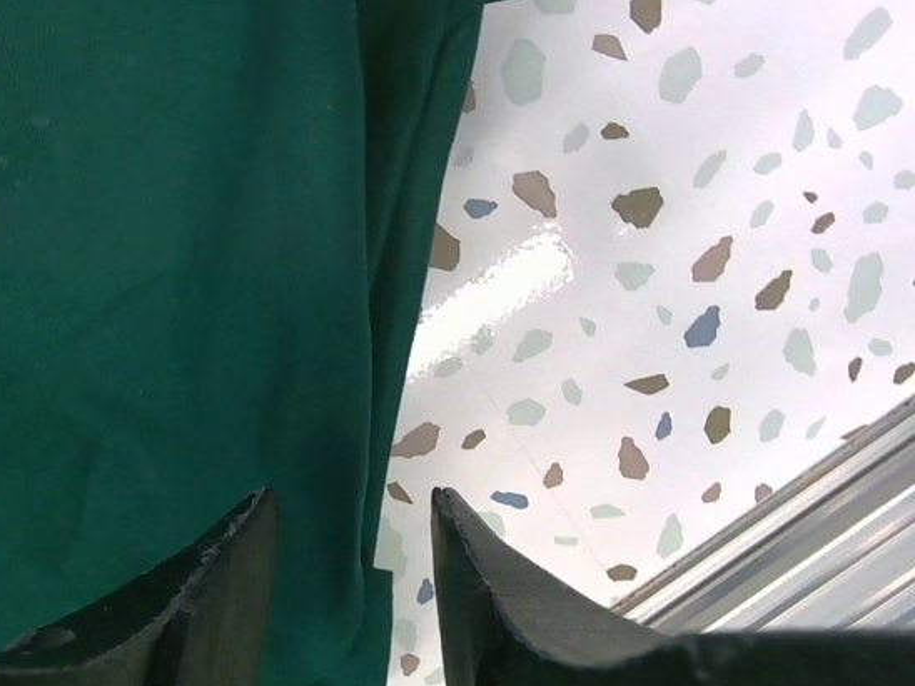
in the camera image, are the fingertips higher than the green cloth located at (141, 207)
No.
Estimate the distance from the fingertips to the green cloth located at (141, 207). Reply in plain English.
Approximately 90 millimetres.
